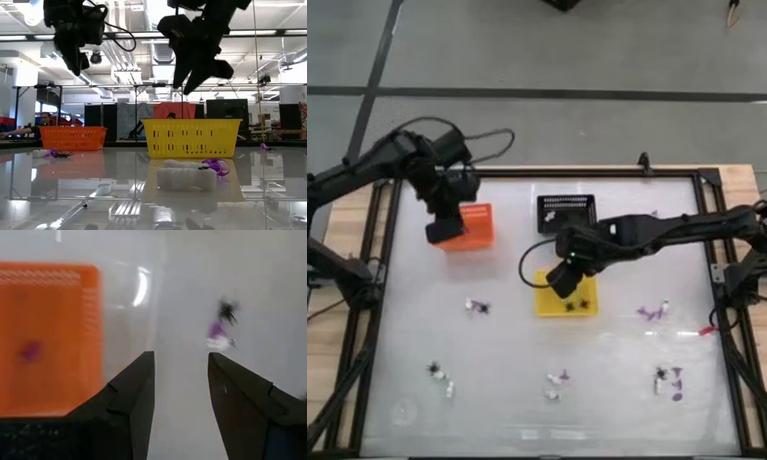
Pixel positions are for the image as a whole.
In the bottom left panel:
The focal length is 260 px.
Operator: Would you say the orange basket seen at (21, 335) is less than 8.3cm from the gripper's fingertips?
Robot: No
